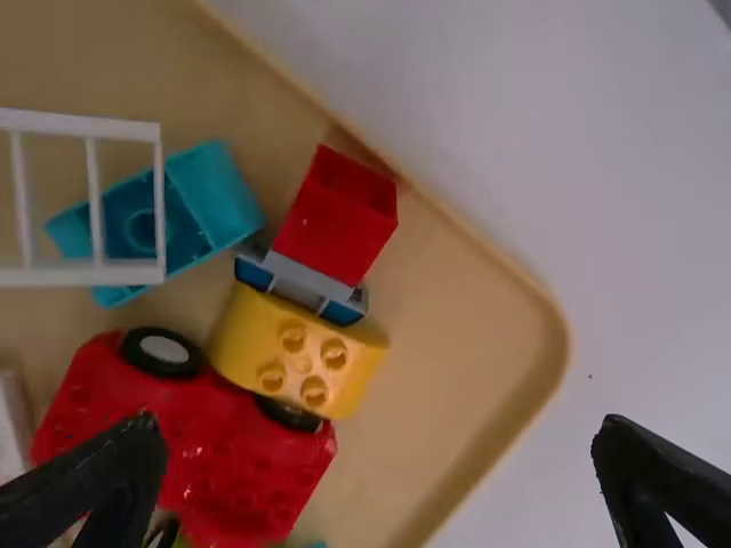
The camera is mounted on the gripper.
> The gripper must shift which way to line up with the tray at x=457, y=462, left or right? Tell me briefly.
Right, judging by the image.
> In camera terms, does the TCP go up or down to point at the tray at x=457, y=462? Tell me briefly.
The gripper should go down.
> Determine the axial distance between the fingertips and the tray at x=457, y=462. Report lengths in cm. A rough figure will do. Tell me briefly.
Approx. 8 cm.
